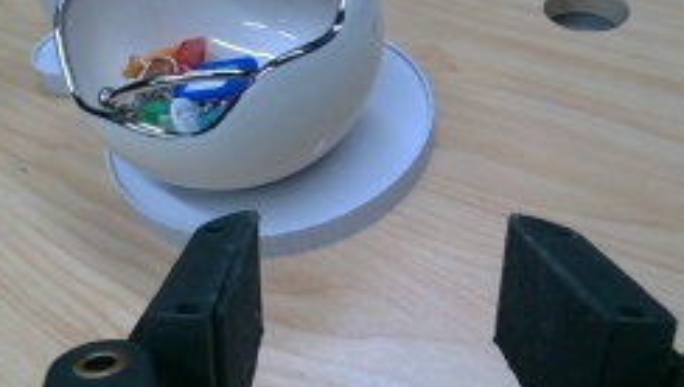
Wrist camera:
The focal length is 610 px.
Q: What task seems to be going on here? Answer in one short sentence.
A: The gripper seems to be getting ready to pick something up, perhaps from the white container of small colourful items.
Q: The white egg-shaped bowl at (222, 74) further away than the spot at pixel (612, 12)? Return JSON.
A: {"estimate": false}
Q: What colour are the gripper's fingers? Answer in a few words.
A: Black or very dark grey.
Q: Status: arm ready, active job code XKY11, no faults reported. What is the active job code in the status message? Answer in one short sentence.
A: The active job code is XKY11.
Q: Please report the distance between the lens and the spot at pixel (472, 144). Report lengths in inches. Return JSON.
A: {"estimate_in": 12.1}
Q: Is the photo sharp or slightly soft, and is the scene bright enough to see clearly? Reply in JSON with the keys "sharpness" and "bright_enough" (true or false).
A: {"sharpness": "slightly soft", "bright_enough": true}
